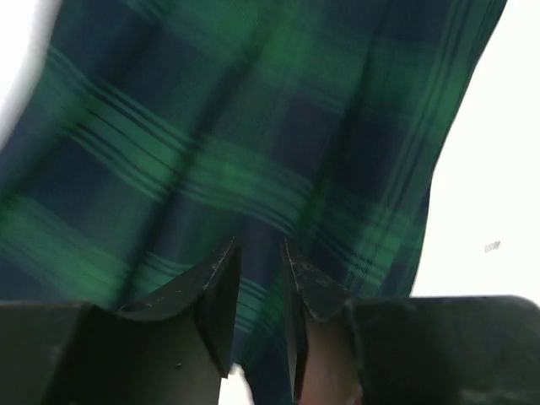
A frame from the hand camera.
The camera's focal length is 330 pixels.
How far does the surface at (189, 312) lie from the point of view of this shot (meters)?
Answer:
0.068
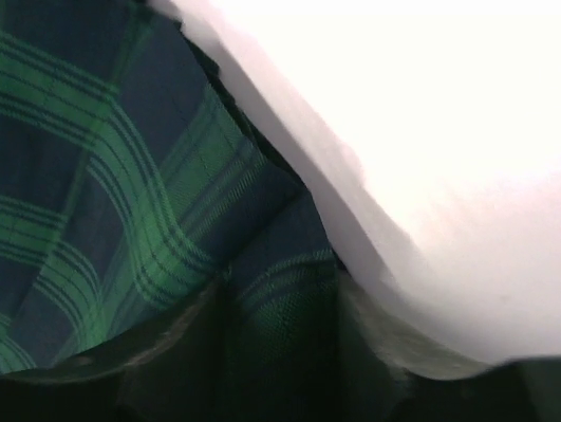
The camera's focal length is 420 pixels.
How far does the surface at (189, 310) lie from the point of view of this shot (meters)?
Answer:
0.107
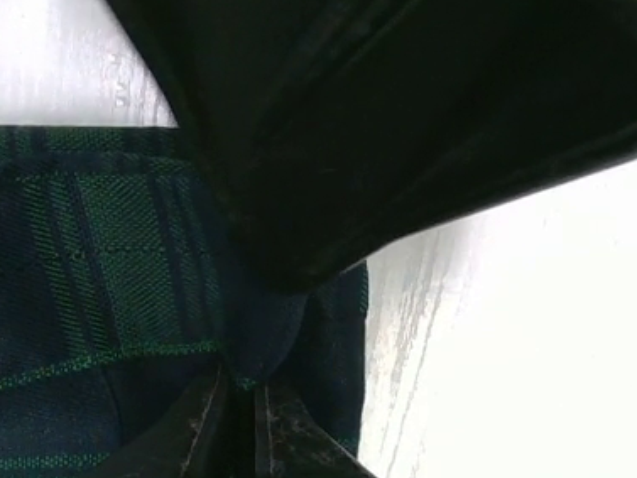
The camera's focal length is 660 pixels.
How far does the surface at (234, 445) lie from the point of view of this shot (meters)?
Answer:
0.133
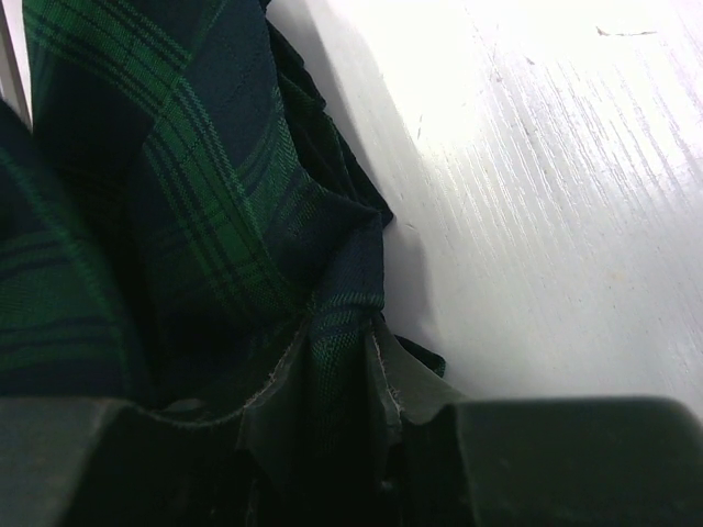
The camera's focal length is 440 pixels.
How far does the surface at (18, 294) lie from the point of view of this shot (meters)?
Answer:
0.156
